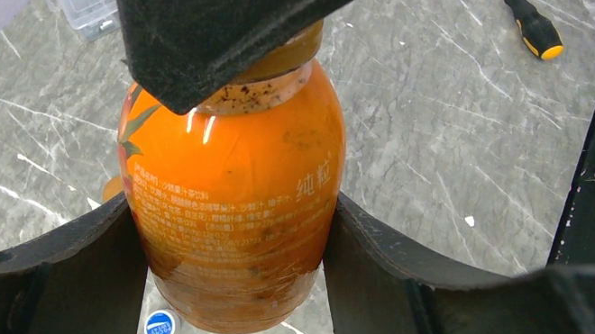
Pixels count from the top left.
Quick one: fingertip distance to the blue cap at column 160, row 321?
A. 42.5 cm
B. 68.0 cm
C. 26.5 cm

C. 26.5 cm

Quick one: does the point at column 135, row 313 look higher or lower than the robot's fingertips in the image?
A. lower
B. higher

A. lower

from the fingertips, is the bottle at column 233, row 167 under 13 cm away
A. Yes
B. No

A. Yes

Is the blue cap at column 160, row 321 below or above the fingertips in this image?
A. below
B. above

A. below

